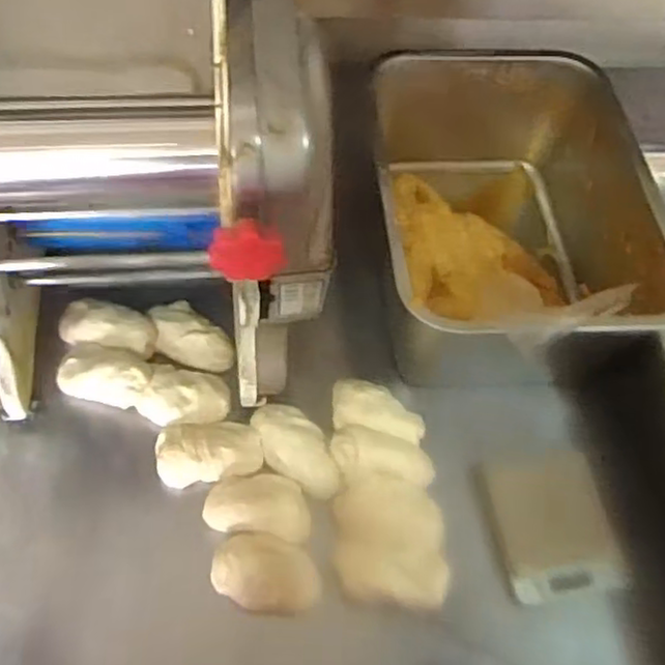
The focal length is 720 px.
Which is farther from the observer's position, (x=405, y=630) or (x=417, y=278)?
(x=417, y=278)

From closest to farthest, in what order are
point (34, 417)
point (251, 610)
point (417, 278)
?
point (251, 610) → point (34, 417) → point (417, 278)

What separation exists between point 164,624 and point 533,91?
0.673 metres

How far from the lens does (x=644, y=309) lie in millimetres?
704

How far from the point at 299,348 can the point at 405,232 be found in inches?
10.13

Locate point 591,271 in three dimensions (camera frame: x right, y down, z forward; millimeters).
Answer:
(273, -64, 794)

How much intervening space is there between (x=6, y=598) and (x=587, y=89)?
0.743 meters

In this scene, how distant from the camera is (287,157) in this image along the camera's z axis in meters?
0.418

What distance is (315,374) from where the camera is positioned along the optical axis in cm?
95.0

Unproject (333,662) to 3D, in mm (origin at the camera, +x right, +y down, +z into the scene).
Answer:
(-1, 287, 634)

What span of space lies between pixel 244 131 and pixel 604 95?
49.5 centimetres

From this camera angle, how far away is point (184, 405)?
2.236 ft

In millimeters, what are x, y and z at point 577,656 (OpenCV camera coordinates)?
(201, 269, 620)

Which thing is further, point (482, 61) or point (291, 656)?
point (482, 61)

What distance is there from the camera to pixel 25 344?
26.43 inches

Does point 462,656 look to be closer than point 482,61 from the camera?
Yes

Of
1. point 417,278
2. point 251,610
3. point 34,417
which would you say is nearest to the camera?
point 251,610

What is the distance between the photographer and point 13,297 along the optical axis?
24.30 inches

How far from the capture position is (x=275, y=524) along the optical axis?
63.0cm

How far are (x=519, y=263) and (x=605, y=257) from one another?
0.086 meters

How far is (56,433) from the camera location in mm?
673

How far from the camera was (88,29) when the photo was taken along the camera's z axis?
1.624 feet

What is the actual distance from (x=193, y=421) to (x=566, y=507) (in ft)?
1.160
